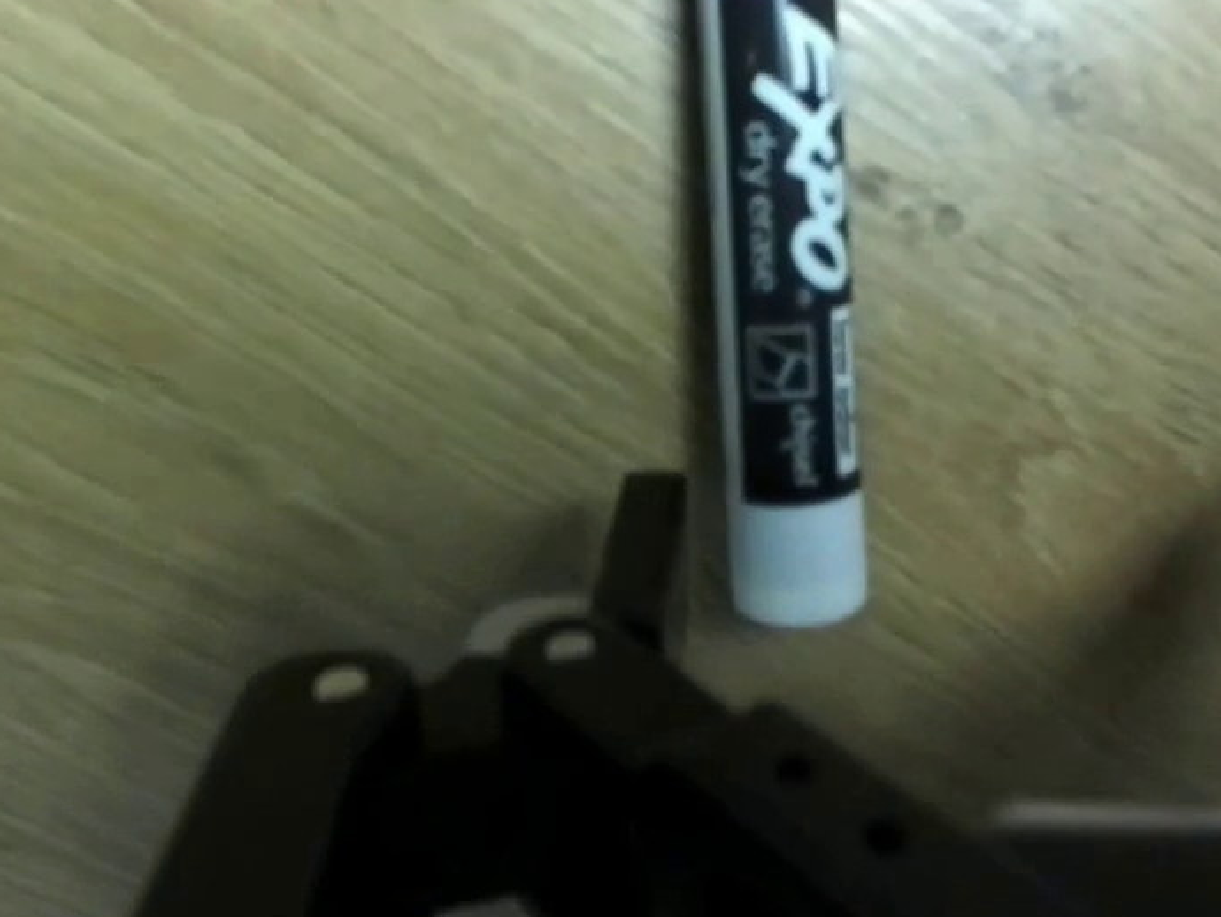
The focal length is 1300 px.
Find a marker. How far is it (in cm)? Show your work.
Location: (774, 381)
Opposite edges: (712, 199), (846, 191)
Size in the image = √((846 − 712)² + (199 − 191)²) = 134 px
True size ≈ 1.7 cm
Distance = focal length × true size / size in the image = 1300 × 1.7 / 134 = 16.5 cm
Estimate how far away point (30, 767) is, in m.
0.180
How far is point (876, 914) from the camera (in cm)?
8.1
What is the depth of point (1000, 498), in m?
0.195
